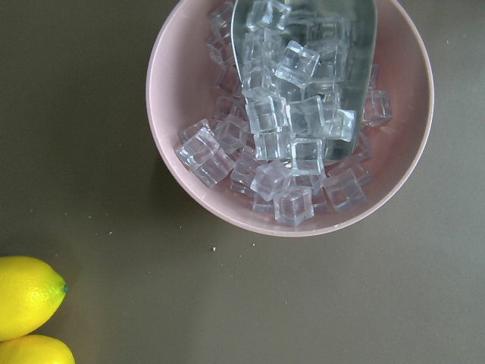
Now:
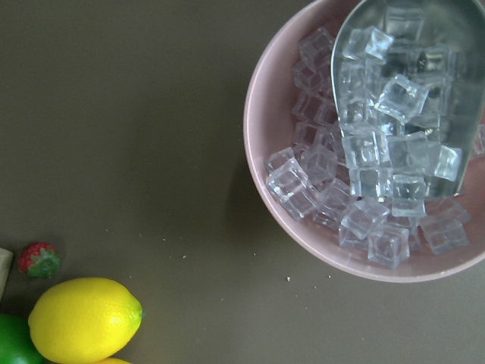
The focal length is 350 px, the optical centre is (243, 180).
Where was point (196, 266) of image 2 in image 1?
[123, 242]
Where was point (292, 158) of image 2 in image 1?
[203, 128]
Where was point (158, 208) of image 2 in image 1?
[82, 185]
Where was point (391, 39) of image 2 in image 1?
[288, 9]
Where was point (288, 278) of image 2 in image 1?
[214, 249]
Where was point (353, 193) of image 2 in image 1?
[258, 157]
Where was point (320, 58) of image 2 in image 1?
[226, 29]
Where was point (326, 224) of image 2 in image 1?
[244, 192]
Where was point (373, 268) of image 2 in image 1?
[278, 226]
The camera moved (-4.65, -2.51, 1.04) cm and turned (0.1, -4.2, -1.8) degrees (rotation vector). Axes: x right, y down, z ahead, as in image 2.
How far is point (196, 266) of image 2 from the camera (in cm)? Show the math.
Same point in image 1: (123, 242)
Lens distortion: small
With the camera's turn undone = (123, 242) rotated by (-0.1, 4.2, 1.8) degrees = (149, 238)
Shift in x = 149 - 196 = -47 px
Pixels from centre = 149 - 243 = -94 px
Depth = (focal length * move right - pixels from centre * move ahead) / shift = (350 * (-4.65) - (-94) * 1.04) / (-47) = (-1627.5 - (-97.76)) / (-47) = -1529.74 / (-47) = 32.5 cm
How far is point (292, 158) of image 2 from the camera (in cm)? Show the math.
Same point in image 1: (203, 128)
Lens distortion: small
With the camera's turn undone = (203, 128) rotated by (-0.1, 4.2, 1.8) degrees = (230, 128)
Shift in x = 230 - 292 = -62 px
Pixels from centre = 230 - 243 = -13 px
Depth = (focal length * move right - pixels from centre * move ahead) / shift = (350 * (-4.65) - (-13) * 1.04) / (-62) = (-1627.5 - (-13.52)) / (-62) = -1613.98 / (-62) = 26.0 cm
